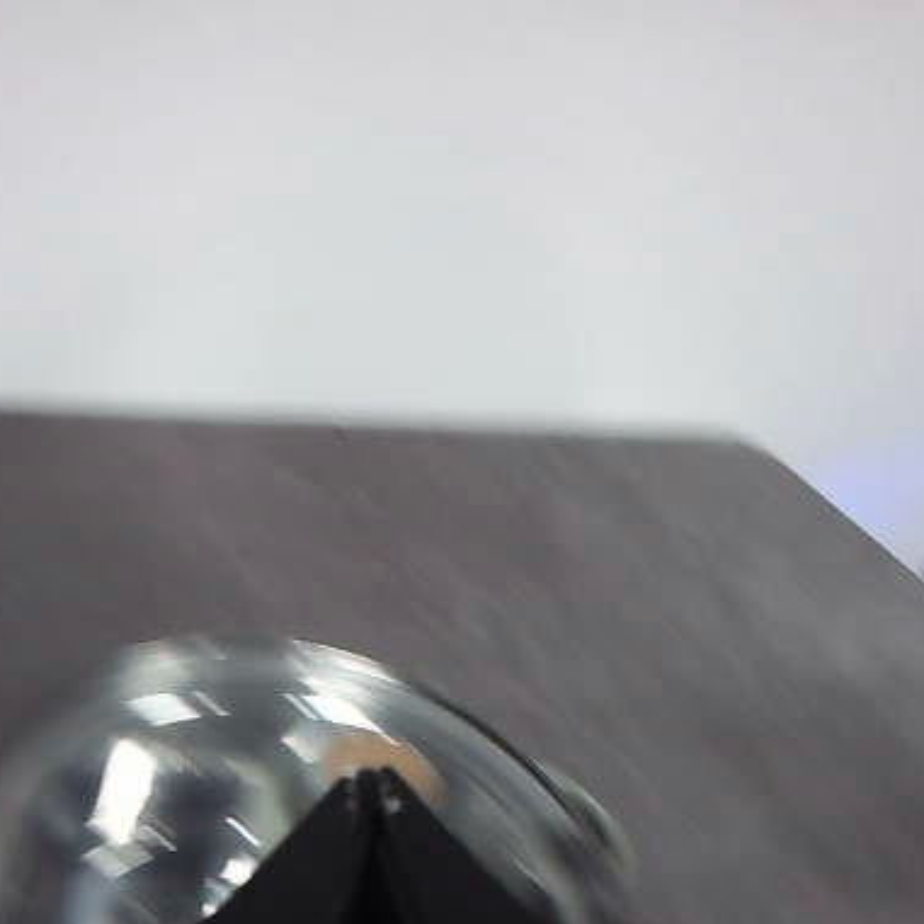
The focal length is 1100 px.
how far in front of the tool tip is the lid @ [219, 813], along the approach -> 26.9 centimeters more.
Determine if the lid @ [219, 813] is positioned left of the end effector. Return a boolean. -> True
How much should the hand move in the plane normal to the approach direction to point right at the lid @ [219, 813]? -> Move the gripper 6.1 centimeters left and 17.1 centimeters down.
